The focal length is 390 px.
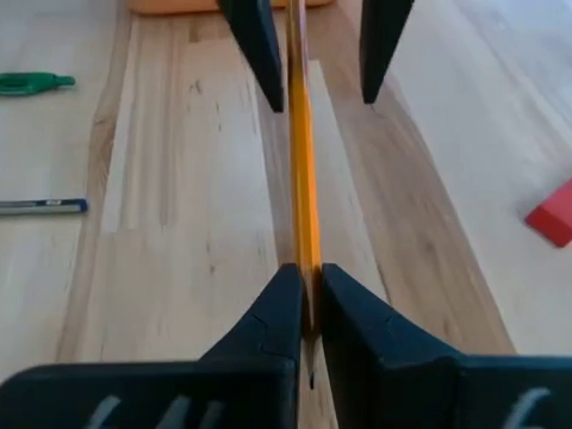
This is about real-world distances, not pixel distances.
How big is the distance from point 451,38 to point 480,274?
0.172 m

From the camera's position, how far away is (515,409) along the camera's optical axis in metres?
0.036

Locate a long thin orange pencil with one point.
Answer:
(298, 155)

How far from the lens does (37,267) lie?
184 mm

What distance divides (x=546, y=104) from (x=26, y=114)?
0.319 m

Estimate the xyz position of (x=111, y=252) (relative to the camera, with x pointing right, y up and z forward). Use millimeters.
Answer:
(-85, -18, 186)

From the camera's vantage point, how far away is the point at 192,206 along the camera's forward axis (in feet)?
0.651

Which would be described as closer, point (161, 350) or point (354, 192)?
point (161, 350)

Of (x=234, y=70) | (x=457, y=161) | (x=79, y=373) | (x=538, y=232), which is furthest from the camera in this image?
(x=234, y=70)

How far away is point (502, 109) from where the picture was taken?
0.733 ft

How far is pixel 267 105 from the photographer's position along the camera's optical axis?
236 millimetres

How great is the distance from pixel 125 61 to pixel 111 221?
136 millimetres

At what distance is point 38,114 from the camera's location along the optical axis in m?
0.244

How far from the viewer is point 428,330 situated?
0.522 ft

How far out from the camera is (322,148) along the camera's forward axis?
0.707ft

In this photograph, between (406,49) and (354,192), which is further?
(406,49)

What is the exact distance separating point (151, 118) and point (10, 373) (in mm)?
152

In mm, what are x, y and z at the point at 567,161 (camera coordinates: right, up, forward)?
(145, 27, 201)
